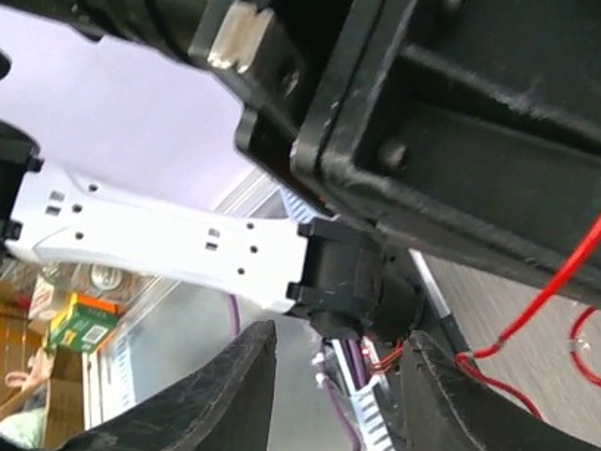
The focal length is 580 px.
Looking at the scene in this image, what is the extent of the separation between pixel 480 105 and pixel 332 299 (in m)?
0.329

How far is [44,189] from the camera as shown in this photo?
394mm

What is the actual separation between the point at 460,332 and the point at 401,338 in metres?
0.051

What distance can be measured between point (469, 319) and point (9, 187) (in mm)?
359

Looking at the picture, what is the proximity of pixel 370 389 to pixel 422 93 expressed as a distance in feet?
1.522

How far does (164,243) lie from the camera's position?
1.323 feet

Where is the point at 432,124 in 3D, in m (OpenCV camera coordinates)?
(0.022, -0.017, 0.098)

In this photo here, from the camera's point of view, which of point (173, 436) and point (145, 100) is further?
point (145, 100)

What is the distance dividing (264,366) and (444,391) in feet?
0.143

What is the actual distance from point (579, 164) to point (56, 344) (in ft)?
2.963

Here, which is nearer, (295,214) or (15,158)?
(15,158)

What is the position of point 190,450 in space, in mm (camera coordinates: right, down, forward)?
(-14, 28, 70)

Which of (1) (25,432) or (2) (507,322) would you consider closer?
(2) (507,322)

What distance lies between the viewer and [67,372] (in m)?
2.386

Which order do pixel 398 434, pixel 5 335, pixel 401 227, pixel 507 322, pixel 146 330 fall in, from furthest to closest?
pixel 5 335 → pixel 146 330 → pixel 398 434 → pixel 507 322 → pixel 401 227

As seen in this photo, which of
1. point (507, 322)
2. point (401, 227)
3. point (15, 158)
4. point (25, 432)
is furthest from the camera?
point (25, 432)

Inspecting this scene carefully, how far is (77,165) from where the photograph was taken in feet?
2.303

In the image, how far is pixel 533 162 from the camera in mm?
94

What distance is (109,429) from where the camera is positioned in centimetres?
8.2

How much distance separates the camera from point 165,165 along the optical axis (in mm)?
739

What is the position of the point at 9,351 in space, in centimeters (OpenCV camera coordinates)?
(-126.4, 55.2, 256.9)

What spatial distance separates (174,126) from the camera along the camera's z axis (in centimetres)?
70.2

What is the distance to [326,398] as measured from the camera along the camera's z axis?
1.826 ft
